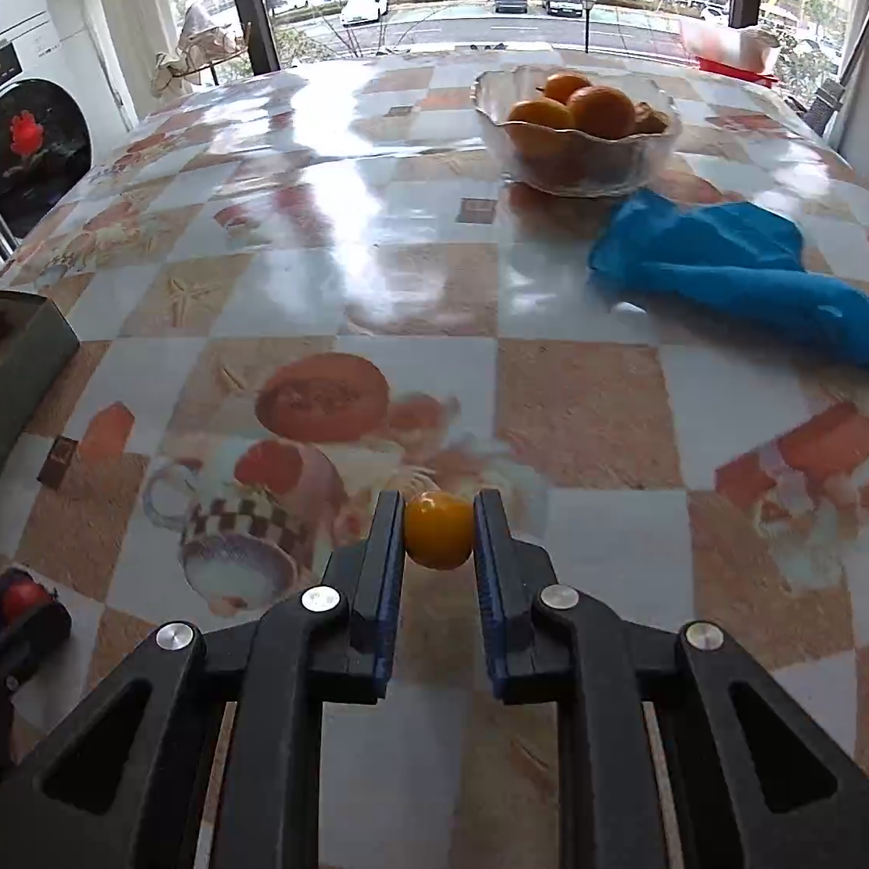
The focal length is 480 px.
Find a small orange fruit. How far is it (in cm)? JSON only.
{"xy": [438, 531], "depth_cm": 11.0}
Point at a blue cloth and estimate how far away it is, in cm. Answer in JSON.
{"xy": [762, 290], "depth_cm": 16.8}
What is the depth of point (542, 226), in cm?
23.2
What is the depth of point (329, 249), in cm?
23.7
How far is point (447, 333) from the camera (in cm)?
19.2
